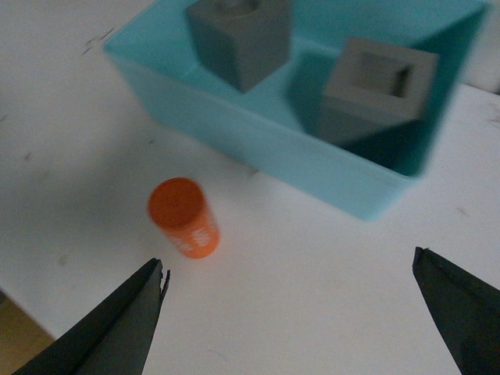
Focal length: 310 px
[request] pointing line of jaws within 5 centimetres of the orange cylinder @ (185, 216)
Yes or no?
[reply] no
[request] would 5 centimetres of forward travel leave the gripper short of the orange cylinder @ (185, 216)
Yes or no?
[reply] yes
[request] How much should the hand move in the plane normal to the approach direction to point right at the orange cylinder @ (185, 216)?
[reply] left 5.7 centimetres, down 6.5 centimetres
